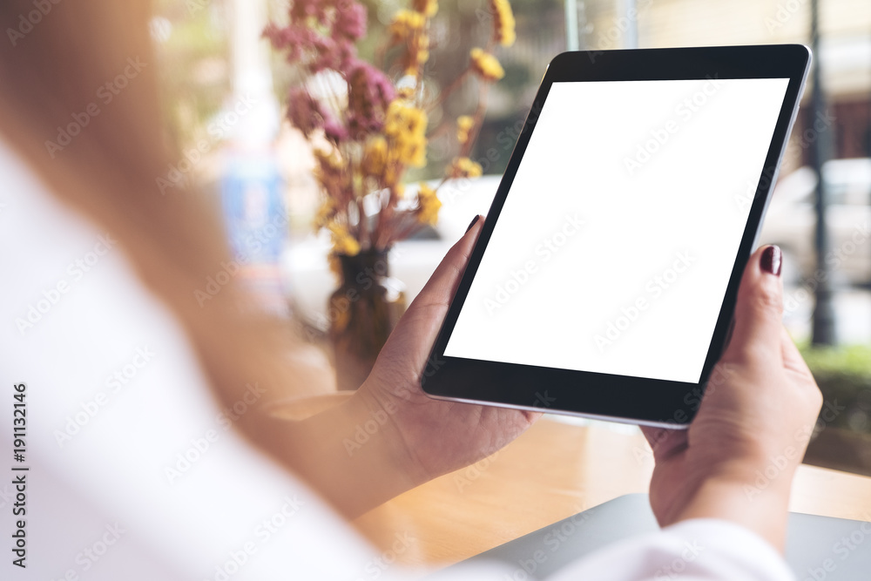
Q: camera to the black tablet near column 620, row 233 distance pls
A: Approximately 21.6 inches.
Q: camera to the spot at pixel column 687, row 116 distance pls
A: Approximately 21.8 inches.
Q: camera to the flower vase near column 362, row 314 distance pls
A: Approximately 31.6 inches.
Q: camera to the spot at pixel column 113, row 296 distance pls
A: Approximately 14.1 inches.
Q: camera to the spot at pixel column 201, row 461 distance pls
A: Approximately 14.3 inches.
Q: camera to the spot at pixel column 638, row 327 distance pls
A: Approximately 20.5 inches.
